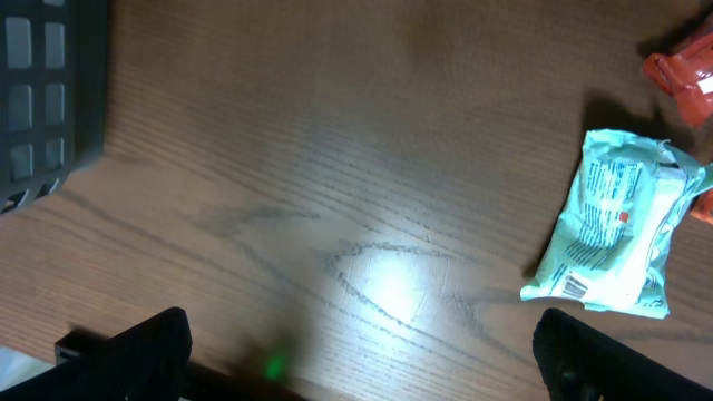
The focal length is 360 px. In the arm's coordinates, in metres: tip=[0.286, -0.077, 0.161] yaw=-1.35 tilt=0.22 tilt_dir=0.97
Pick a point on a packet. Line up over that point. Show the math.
Packet: at (640, 182)
Where the gripper would land: (395, 178)
Offset right in the picture ≈ 0.135 m
Offset up in the picture ≈ 0.016 m
Picture right, in the arm's axes = (cos(yaw), sin(yaw)) = (cos(-1.35), sin(-1.35)) = (0.219, -0.976)
Picture up, in the arm's axes = (-sin(yaw), cos(yaw)) = (0.976, 0.219)
Move = offset right × picture right + offset up × picture up = 0.135 × (0.219, -0.976) + 0.016 × (0.976, 0.219) = (0.045, -0.128) m
New position = tip + move = (0.286, -0.077) + (0.045, -0.128) = (0.331, -0.205) m
Length of the move = √(0.045² + (-0.128)²) = 0.136 m
Lined up before the move (within 0.02 m)? 0.136 ≥ 0.02, so no
